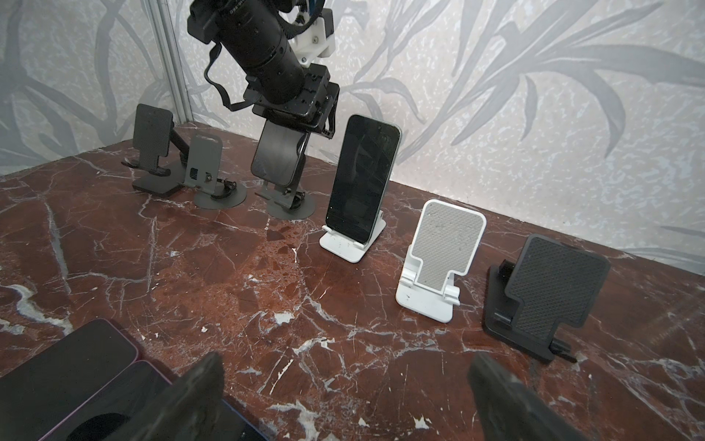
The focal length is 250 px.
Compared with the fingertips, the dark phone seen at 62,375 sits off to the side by 0.24 m left.
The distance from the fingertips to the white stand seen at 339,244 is 0.26 m.
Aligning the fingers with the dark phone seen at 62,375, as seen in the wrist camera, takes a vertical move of 0.11 m down.
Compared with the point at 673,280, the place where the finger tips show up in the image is lower.
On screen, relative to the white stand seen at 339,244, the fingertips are lower.
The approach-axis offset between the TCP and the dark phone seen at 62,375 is 0.07 m.
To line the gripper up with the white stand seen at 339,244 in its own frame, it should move 0.01 m left and 0.10 m down.
